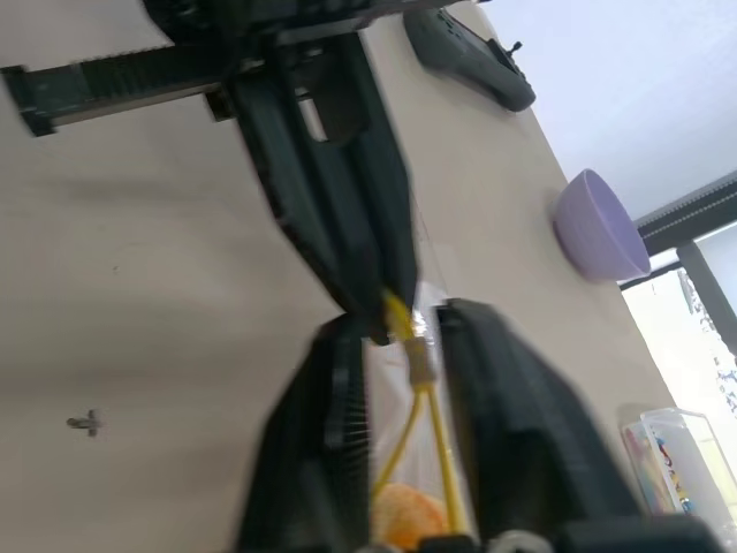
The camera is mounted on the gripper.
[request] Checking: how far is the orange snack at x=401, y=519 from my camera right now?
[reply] Around 14.3 centimeters.
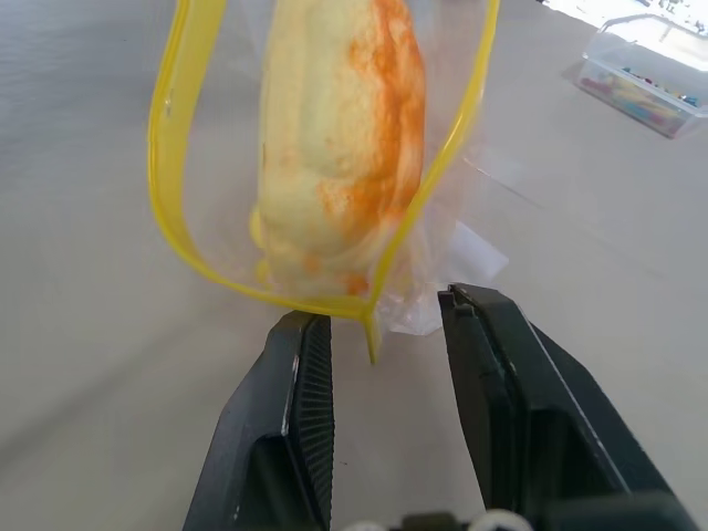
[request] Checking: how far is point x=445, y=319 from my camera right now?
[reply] Around 8.9 centimeters.
